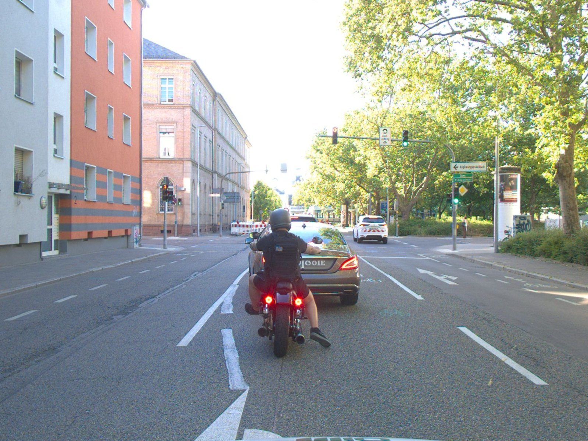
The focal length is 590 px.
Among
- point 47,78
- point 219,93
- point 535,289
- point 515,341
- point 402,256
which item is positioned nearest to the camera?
point 515,341

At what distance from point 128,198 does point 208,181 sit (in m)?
27.9

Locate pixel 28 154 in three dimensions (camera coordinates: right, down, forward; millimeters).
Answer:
(-8338, -1993, 18915)

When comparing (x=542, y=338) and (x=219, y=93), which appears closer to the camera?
(x=542, y=338)

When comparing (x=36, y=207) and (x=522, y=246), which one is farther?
(x=522, y=246)

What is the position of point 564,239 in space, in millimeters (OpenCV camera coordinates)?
(9413, 630, 20404)

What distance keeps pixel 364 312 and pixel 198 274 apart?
26.3ft

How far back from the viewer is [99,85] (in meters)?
25.0

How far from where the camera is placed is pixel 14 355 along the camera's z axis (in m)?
6.98

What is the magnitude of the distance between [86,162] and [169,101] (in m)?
35.5

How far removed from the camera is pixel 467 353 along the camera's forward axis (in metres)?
6.78

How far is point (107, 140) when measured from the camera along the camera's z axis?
2608cm

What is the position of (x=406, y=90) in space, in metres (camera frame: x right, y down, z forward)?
(4.50, -4.96, 23.54)

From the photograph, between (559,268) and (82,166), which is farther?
(82,166)

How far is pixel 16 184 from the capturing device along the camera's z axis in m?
17.8

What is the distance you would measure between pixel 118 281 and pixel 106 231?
1132cm

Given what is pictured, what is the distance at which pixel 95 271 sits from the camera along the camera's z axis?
1790 cm

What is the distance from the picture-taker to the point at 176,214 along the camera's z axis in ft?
158

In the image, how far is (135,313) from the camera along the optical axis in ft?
32.3

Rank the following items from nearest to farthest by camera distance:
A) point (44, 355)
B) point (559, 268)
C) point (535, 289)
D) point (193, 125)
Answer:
point (44, 355)
point (535, 289)
point (559, 268)
point (193, 125)

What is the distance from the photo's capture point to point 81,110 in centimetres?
2299

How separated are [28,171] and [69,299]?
28.6ft

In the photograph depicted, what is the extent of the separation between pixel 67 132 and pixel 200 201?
32187 millimetres
